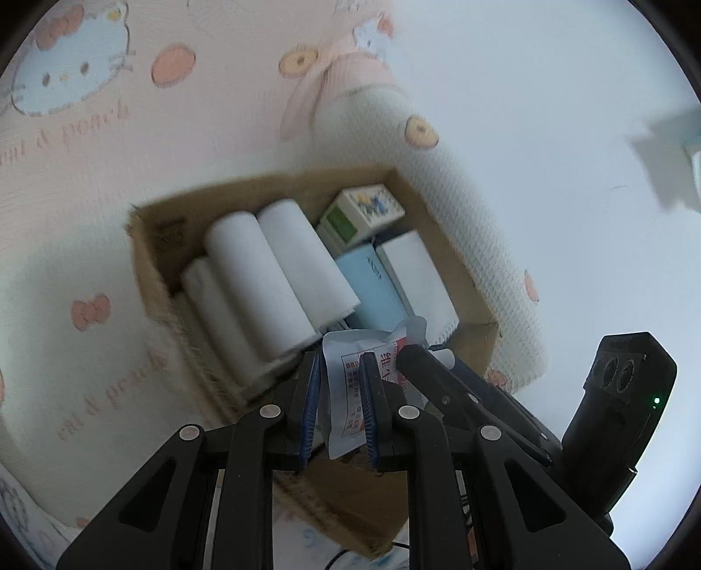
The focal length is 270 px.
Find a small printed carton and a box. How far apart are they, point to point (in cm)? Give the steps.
Small printed carton: pixel (362, 210), depth ≈ 26.3 cm
Box: pixel (145, 245), depth ≈ 11.0 cm
Gap in the image plane ≈ 13.4 cm
Depth gap = 26.3 − 11.0 = 15.3 cm
Distance = √(gap in the image plane² + depth gap²) = √(13.4² + 15.3²) = 20.3 cm
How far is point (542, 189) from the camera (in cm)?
32.0
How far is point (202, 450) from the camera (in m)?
0.061
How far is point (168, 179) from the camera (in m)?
0.309
